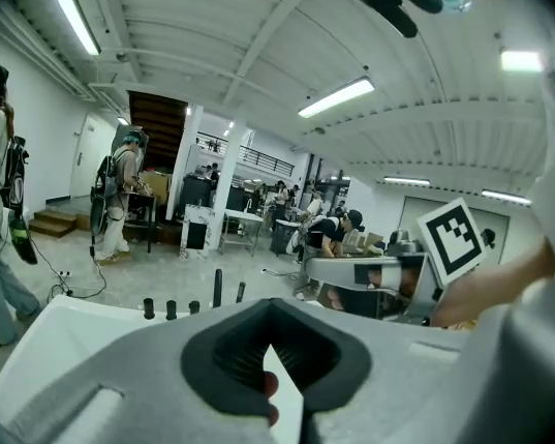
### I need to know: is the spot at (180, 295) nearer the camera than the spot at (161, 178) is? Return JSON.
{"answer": true}

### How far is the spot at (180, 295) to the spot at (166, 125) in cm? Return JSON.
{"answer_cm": 347}

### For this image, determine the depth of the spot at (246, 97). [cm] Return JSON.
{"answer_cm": 230}

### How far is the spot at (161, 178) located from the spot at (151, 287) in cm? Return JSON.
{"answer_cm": 173}

